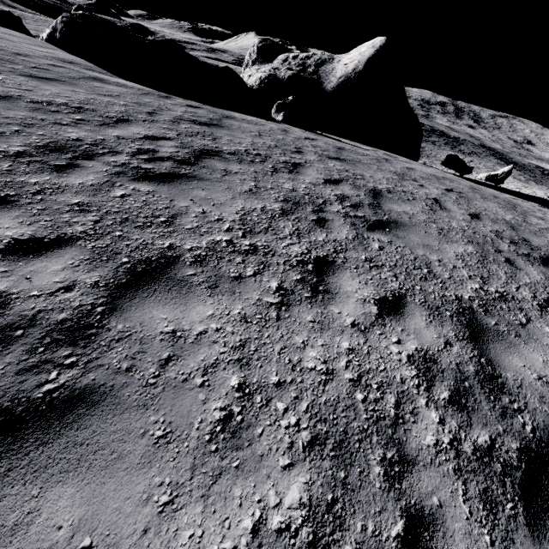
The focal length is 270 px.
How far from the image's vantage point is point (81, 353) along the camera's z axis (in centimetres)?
215

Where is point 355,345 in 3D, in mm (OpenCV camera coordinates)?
(854, 746, 2893)

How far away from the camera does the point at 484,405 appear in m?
2.71

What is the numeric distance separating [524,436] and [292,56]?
967 inches

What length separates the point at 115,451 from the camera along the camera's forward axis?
1740 mm

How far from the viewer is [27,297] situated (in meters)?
2.40

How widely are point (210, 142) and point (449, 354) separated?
21.3 feet

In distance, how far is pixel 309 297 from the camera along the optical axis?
3291 mm

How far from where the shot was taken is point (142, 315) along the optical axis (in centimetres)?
254

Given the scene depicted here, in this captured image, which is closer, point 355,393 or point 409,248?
point 355,393

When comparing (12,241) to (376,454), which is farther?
(12,241)

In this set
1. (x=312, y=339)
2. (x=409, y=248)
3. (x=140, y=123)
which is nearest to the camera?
(x=312, y=339)

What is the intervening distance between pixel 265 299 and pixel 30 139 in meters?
4.92

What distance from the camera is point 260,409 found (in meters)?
2.15

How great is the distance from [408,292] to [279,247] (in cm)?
194

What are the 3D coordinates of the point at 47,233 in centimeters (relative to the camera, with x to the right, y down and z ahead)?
(-251, -45, 303)

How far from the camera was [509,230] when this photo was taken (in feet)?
23.8

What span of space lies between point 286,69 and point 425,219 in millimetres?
17891

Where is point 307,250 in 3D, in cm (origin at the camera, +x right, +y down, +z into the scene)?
(49, -36, 408)

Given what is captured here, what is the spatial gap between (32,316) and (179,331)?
3.87 feet

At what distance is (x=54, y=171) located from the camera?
4000mm

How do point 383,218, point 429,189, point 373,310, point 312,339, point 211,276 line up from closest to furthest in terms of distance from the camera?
point 312,339, point 211,276, point 373,310, point 383,218, point 429,189
